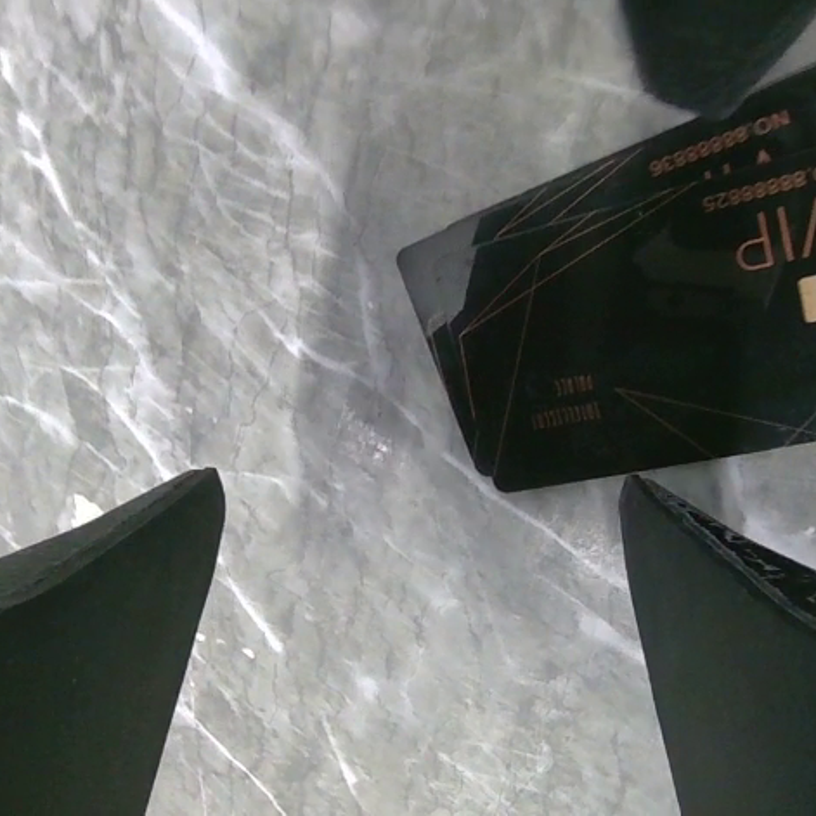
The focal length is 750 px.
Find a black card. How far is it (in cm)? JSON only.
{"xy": [683, 335], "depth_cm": 14.8}
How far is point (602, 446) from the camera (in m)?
0.16
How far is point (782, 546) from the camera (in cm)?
15.6
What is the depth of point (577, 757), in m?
0.18
